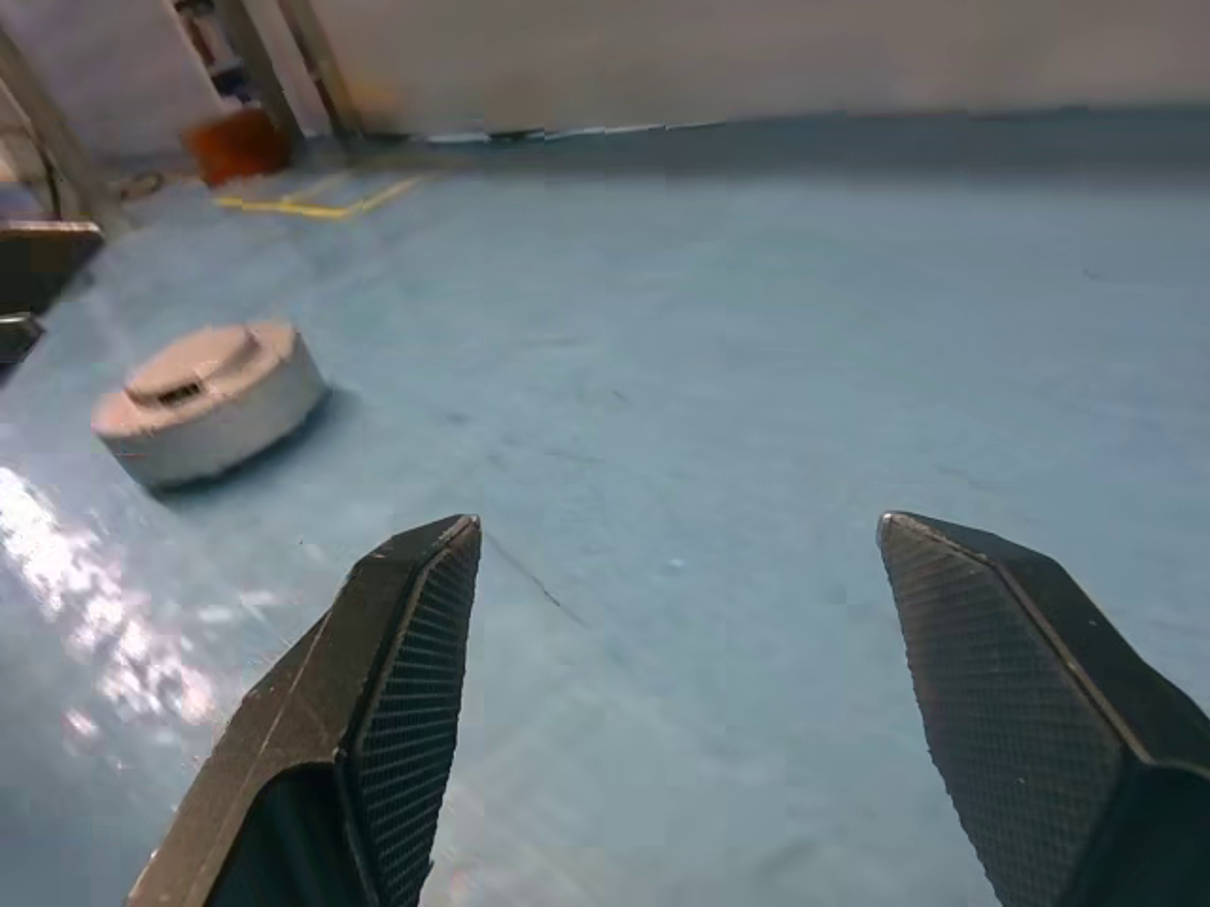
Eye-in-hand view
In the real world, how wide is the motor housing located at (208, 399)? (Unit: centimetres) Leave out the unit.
9.3
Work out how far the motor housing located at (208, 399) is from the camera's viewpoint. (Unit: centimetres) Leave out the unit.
31.5
